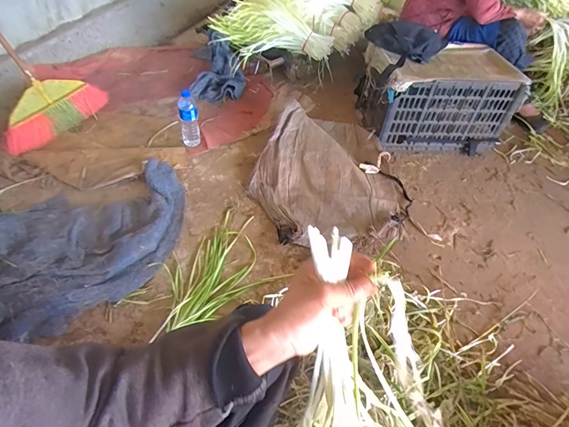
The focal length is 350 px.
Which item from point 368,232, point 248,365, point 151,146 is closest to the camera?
point 248,365

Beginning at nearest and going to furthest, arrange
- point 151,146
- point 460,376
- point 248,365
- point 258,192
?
1. point 248,365
2. point 460,376
3. point 258,192
4. point 151,146

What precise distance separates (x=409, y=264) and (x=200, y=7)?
5.984 feet

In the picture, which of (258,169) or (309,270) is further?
(258,169)

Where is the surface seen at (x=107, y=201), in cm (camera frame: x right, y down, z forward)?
(-56.6, -3.7, 110.7)

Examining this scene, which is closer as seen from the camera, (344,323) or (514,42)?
(344,323)

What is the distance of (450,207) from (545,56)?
1078 mm

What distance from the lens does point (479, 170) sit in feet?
4.405

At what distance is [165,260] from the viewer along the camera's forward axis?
0.952 metres

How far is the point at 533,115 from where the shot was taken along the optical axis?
1.610m

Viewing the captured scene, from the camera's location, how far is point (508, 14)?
1377mm

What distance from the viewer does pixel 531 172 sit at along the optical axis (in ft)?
4.471

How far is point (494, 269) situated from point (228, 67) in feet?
4.109

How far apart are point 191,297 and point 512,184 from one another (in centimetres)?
121.1

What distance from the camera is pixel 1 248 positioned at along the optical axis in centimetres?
93.9

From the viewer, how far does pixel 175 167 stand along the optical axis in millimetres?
1216

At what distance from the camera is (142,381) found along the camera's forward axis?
33.8 centimetres

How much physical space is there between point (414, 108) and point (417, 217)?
0.409 meters

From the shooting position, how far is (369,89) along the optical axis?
142.5 centimetres

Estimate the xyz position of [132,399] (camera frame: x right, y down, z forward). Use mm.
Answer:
(-144, 176, 329)

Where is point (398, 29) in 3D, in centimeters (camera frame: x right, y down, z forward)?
(42.3, -68.5, 129.2)

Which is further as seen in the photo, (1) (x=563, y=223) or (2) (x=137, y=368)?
(1) (x=563, y=223)

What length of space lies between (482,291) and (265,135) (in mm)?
918
